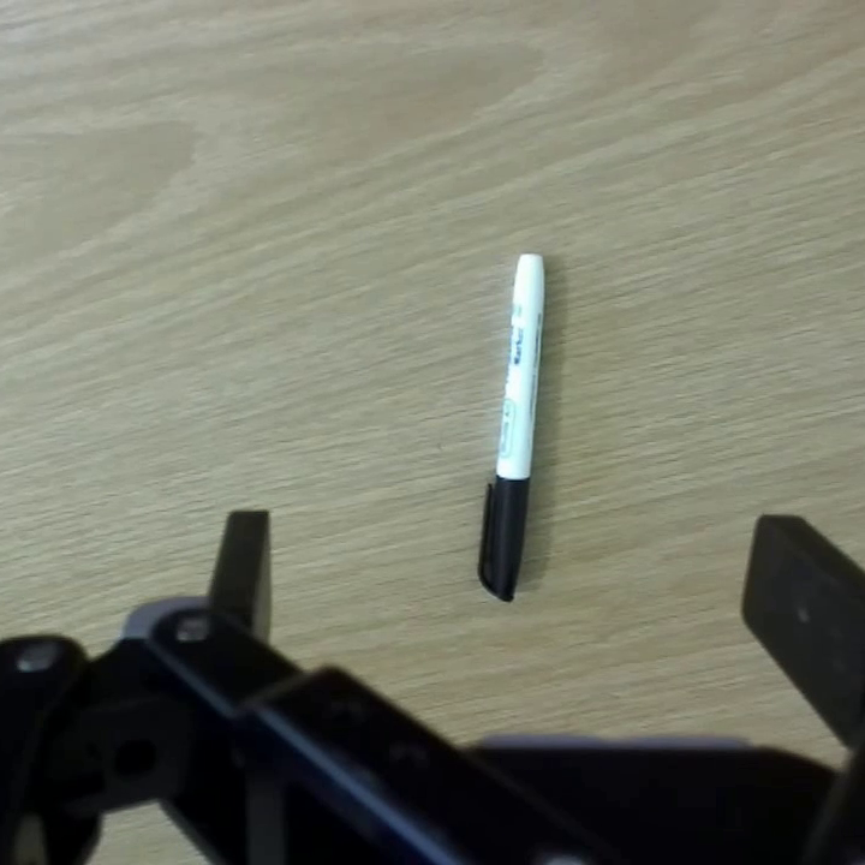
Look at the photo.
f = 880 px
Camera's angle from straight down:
15°
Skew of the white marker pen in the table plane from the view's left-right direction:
84°
